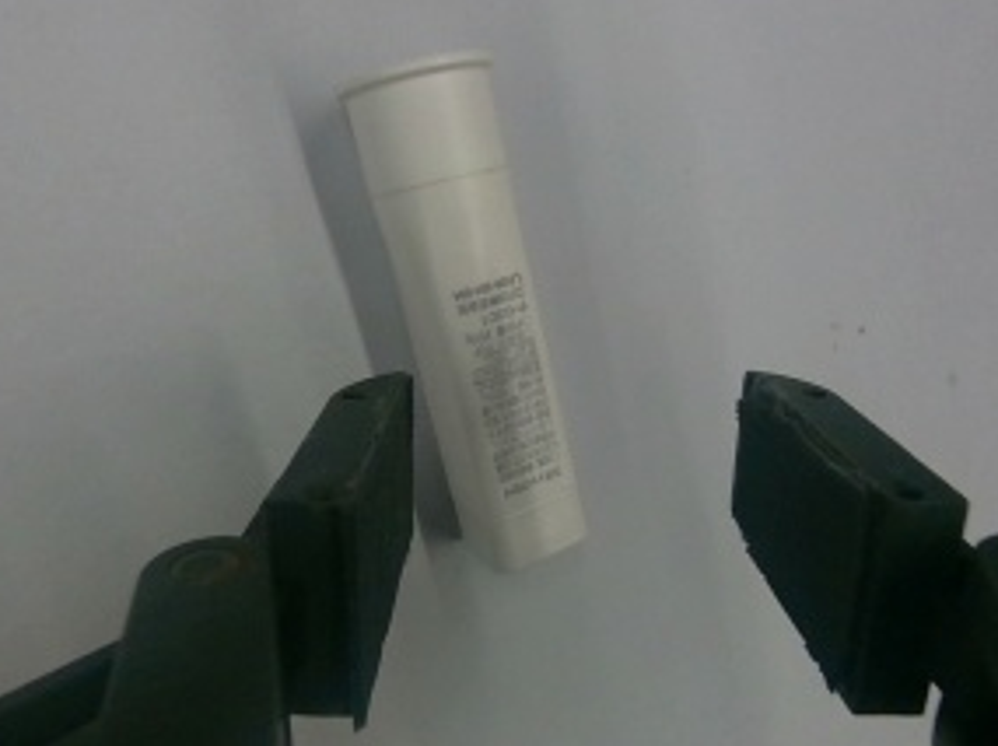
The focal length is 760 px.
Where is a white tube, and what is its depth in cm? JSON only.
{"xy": [421, 117], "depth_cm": 11.6}
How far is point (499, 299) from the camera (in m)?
0.13
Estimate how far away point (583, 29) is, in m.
0.15
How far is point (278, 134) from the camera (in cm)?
13.0
